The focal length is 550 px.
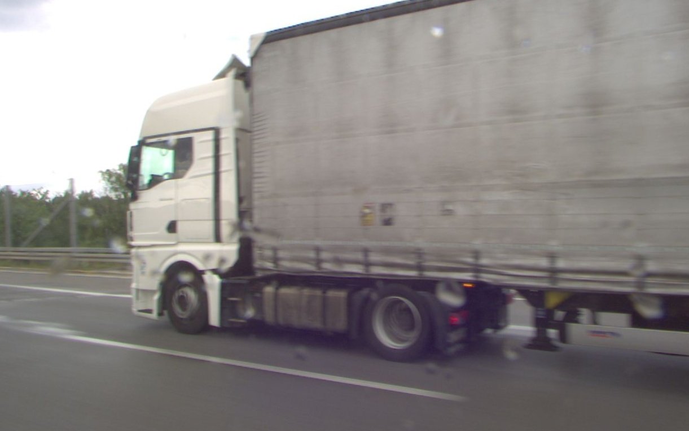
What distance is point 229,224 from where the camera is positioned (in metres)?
7.88

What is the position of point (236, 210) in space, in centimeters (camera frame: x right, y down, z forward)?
(-151, -6, 782)

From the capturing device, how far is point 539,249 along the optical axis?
5420 millimetres

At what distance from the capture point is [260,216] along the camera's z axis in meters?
7.60

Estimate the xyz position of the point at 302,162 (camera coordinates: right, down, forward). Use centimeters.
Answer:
(-54, -64, 709)

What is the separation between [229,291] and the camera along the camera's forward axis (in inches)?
311

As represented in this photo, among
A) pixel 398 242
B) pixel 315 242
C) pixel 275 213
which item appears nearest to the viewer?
pixel 398 242

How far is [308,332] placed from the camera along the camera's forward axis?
8375mm

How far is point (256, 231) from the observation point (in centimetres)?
763

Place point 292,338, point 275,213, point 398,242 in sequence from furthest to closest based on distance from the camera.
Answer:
point 292,338 > point 275,213 > point 398,242

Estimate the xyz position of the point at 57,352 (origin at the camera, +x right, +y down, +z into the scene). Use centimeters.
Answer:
(-366, 168, 714)

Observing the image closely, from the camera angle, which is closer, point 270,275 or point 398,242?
point 398,242

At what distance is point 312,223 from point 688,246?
4.10 meters

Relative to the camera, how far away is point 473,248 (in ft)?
19.0

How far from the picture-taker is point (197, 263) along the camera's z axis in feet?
26.9

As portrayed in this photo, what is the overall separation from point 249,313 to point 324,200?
79.0 inches

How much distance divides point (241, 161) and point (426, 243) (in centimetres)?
304

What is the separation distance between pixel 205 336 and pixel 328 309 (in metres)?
2.37

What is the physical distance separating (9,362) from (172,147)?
341 centimetres

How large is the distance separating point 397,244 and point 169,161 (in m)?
3.87

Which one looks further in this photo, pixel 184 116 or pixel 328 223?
pixel 184 116

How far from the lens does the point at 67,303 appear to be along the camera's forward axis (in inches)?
483

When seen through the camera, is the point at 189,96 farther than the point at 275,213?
Yes
